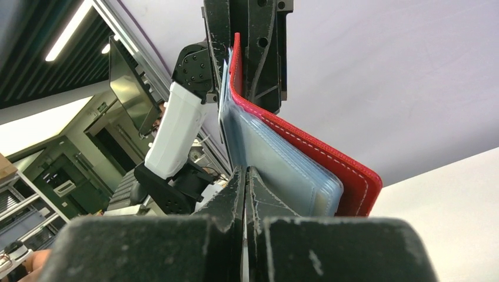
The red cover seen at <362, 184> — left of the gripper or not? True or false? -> False
